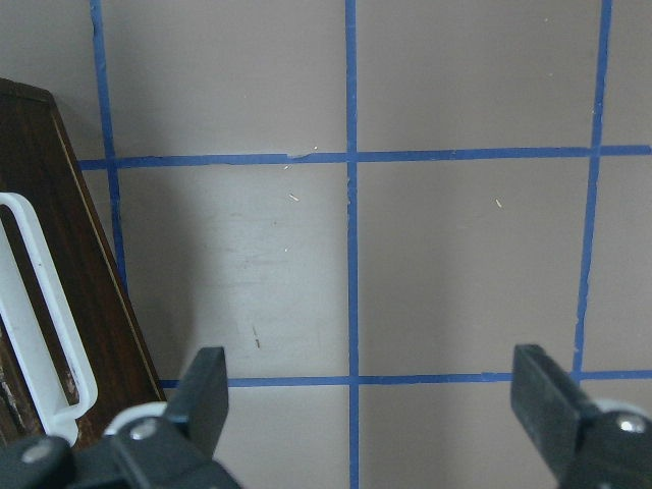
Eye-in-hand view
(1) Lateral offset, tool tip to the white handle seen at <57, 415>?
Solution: Left 8.1 in
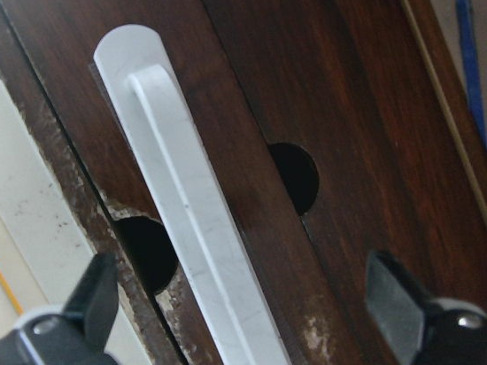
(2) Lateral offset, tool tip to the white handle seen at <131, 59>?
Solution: Left 1.8 in
